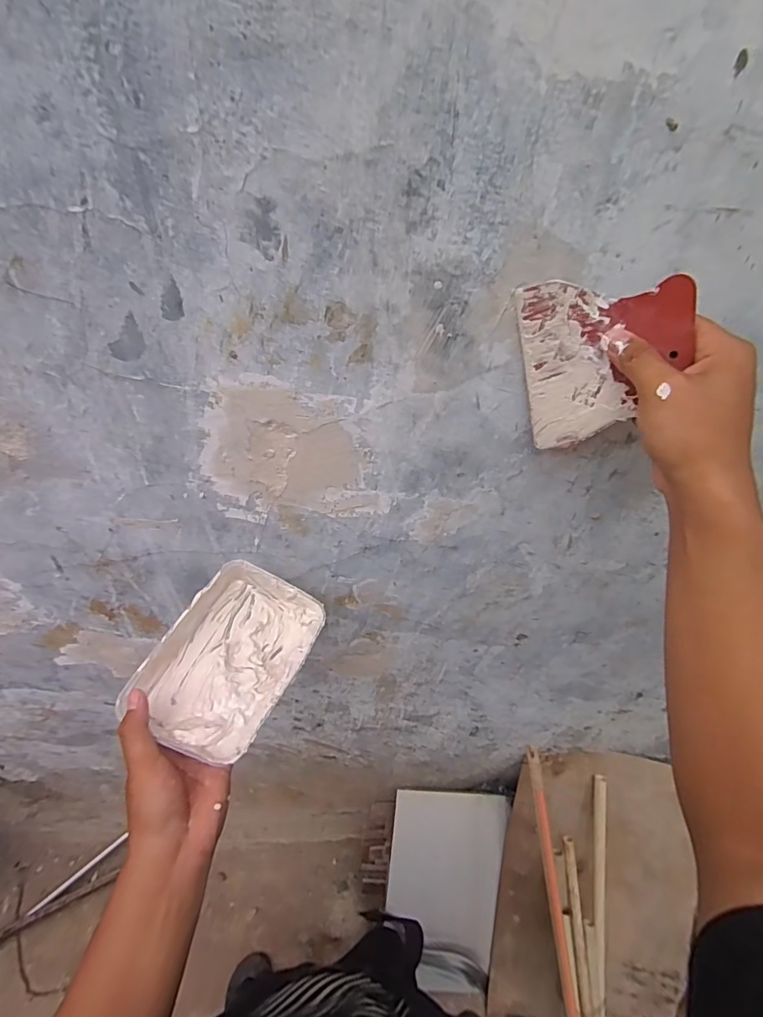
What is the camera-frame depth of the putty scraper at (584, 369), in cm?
33.0
